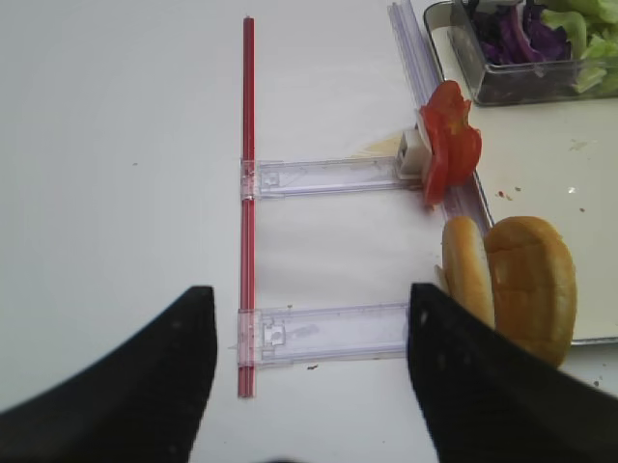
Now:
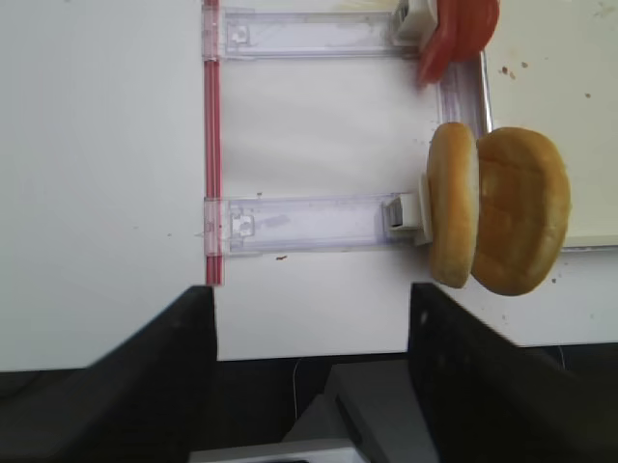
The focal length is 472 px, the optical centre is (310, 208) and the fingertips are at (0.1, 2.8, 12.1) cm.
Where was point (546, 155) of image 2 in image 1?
[541, 227]
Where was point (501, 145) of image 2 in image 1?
[503, 232]
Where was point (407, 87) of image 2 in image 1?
[415, 211]
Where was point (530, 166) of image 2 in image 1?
[530, 240]
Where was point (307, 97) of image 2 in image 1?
[330, 223]
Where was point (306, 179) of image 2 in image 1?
[333, 291]
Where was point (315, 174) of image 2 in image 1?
[340, 286]
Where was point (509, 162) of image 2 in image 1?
[512, 244]
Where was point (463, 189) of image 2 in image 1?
[472, 260]
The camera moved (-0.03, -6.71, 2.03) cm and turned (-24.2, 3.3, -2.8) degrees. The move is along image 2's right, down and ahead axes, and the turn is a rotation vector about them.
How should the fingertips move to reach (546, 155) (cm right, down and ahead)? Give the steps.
Match in image 1: (541, 227)
Lens distortion: small
Corrected for the turn = (541, 227) rotated by (24.2, -3.3, 2.8) degrees = (526, 32)
Parallax in y = 32 − 155 = -123 px
Pixels from centre = 32 − 208 = -176 px
Depth = (focal length × move down − pixels from centre × move ahead) / parallax = (472 × (-6.71) − (-176) × 2.03) / (-123) = (-3167.12 − (-357.28)) / (-123) = -2809.84 / (-123) = 22.8 cm
Right of the camera = (x − centre x) × depth / focal length = (546 − 310) × 22.8 / 472 = 11.4 cm
Down from the camera = (y − centre y) × depth / focal length = (155 − 208) × 22.8 / 472 = -2.6 cm
Offset = (right, down, depth) − fingertips = (11.4, -2.6, 22.8) − (0.1, 2.8, 12.1) = (11.3, -5.4, 10.7) cm
If I closed now, would that point be between the fingertips? no
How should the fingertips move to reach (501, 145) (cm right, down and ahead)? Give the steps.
Match in image 1: (503, 232)
Lens distortion: small
Corrected for the turn = (503, 232) rotated by (24.2, -3.3, 2.8) degrees = (487, 36)
Parallax in y = 36 − 145 = -109 px
Pixels from centre = 36 − 208 = -172 px
Depth = (focal length × move down − pixels from centre × move ahead) / parallax = (472 × (-6.71) − (-172) × 2.03) / (-109) = (-3167.12 − (-349.16)) / (-109) = -2817.96 / (-109) = 25.9 cm
Right of the camera = (x − centre x) × depth / focal length = (501 − 310) × 25.9 / 472 = 10.5 cm
Down from the camera = (y − centre y) × depth / focal length = (145 − 208) × 25.9 / 472 = -3.5 cm
Offset = (right, down, depth) − fingertips = (10.5, -3.5, 25.9) − (0.1, 2.8, 12.1) = (10.4, -6.3, 13.8) cm
If I closed now, would that point be between the fingertips? no
